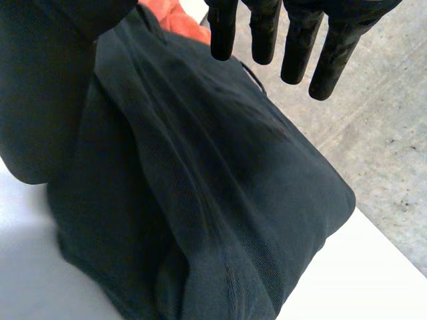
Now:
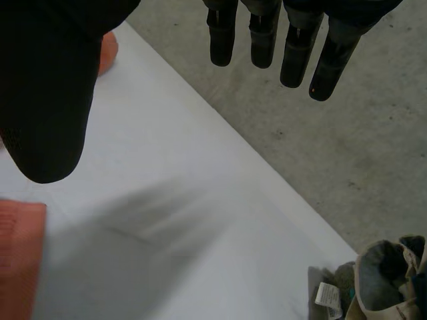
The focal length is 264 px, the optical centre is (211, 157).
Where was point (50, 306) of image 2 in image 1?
out of view
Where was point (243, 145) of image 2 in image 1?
[360, 215]
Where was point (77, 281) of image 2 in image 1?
out of view
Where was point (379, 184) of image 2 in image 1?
out of view
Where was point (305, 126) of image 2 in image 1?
out of view
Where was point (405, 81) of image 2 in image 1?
out of view
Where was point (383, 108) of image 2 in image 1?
out of view
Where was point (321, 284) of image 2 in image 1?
out of view
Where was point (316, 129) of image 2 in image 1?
out of view
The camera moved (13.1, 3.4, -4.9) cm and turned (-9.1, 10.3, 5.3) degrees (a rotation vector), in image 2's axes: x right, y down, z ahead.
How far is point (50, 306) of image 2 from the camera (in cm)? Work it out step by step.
Same point in image 1: out of view, so can't triangulate
Depth by eye ≈ 15.1 cm
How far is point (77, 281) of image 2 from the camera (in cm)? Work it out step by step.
Same point in image 1: out of view, so can't triangulate
Depth by eye ≈ 16.9 cm
